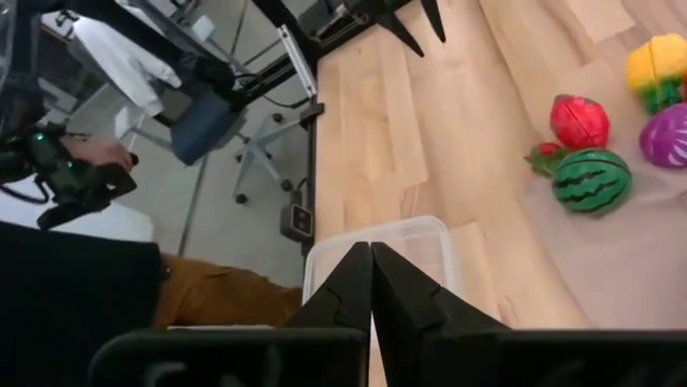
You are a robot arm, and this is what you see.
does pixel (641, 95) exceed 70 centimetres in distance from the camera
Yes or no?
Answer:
no
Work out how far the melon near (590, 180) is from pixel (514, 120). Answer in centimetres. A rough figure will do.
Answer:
about 16 centimetres
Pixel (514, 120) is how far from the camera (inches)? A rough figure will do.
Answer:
about 17 inches
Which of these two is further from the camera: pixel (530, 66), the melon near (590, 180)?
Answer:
pixel (530, 66)
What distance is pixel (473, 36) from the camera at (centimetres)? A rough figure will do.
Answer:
about 54 centimetres
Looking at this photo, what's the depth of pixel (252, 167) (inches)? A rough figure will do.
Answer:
about 88 inches
